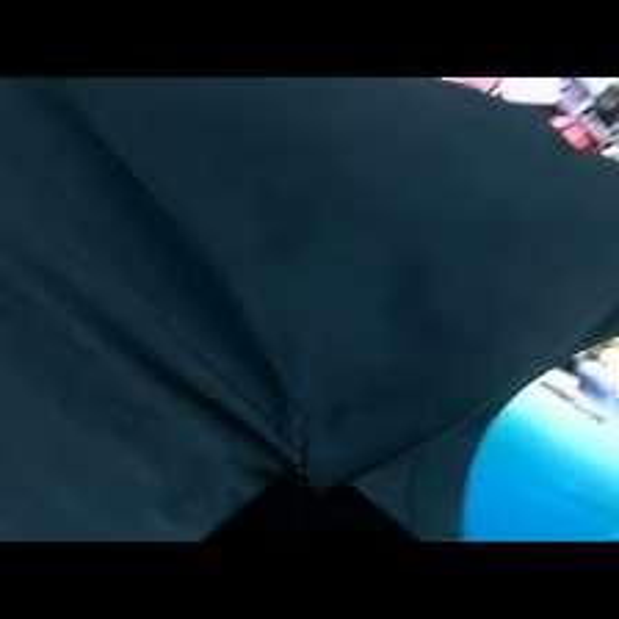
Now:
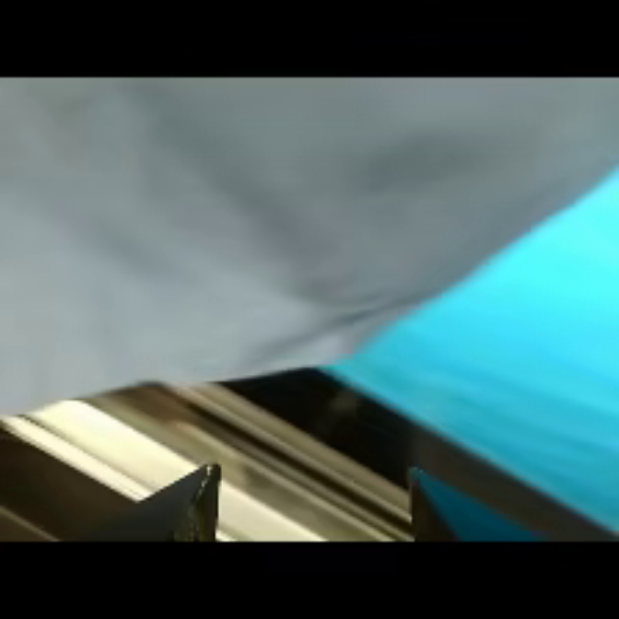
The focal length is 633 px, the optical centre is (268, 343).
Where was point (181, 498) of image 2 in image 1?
on the gripper
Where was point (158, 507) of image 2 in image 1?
on the gripper
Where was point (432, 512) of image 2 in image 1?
on the gripper
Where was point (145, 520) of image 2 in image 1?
on the gripper
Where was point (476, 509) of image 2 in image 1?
on the gripper
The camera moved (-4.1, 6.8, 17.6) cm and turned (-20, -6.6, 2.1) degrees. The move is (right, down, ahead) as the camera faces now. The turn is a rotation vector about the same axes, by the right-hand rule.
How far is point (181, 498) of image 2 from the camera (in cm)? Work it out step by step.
In image 1: it moves with the camera, so can't triangulate
Depth ~ 13.6 cm
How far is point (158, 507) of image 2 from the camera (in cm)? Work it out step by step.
In image 1: it moves with the camera, so can't triangulate
Depth ~ 13.0 cm
